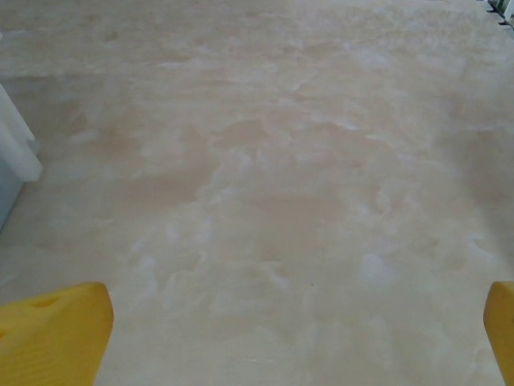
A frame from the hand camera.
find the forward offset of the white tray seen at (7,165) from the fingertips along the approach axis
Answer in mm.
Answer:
~111 mm.
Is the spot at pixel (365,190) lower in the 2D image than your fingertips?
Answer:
No.
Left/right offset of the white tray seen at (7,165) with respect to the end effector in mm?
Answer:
155 mm left.
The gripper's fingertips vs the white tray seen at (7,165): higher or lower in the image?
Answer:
Lower.
